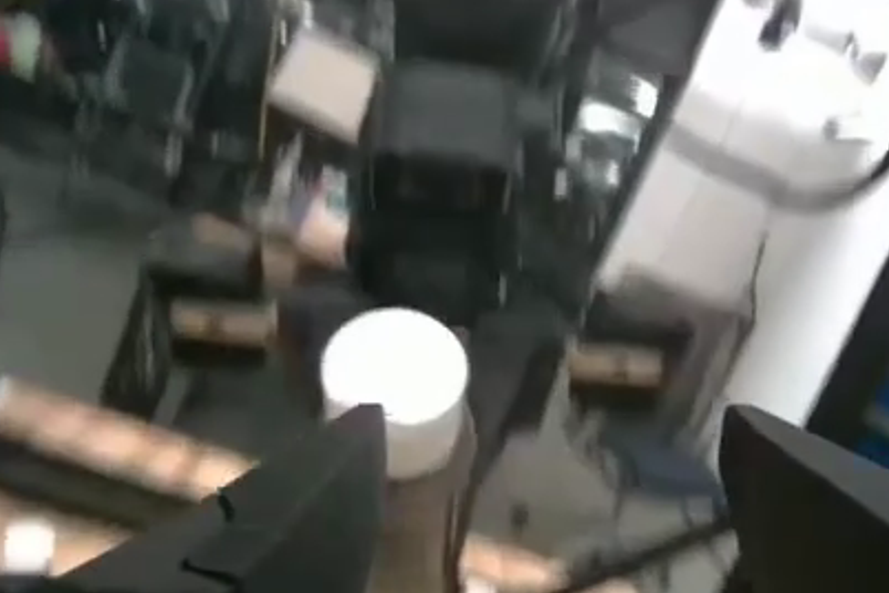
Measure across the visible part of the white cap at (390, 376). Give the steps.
Actual size ≈ 3.0 cm
Edge pixels: (341, 328), (454, 437)
Apparent size = sqrt((454 - 341)^2 + (437 - 328)^2) = 157 px
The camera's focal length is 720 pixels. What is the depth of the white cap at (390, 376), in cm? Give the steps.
Distance from the camera = focal length * actual size / apparent size = 720 * 3.0 / 157 = 13.8 cm
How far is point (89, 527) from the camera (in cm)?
60.2
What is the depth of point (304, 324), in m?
0.224
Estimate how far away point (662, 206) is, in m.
4.695
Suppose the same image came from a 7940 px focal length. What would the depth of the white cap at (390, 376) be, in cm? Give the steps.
Distance from the camera = focal length * actual size / apparent size = 7940 * 3.0 / 157 = 151.7 cm
